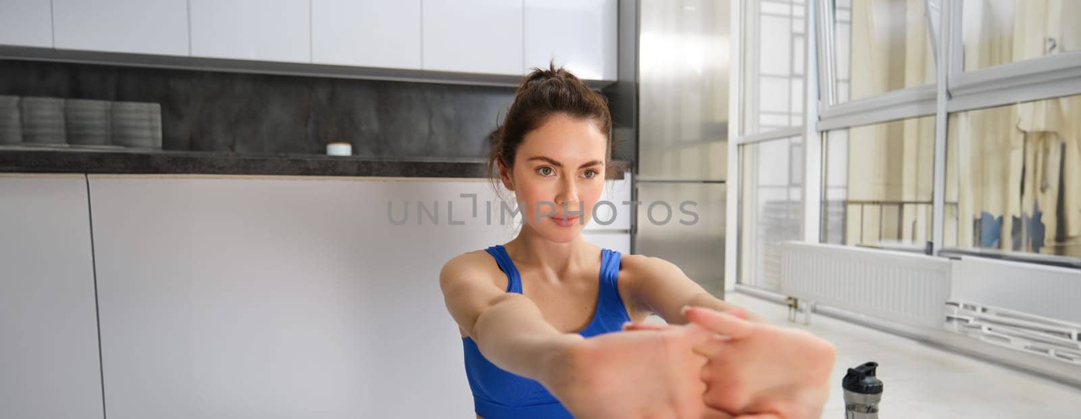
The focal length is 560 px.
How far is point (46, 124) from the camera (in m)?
2.844
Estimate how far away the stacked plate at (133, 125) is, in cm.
293.9
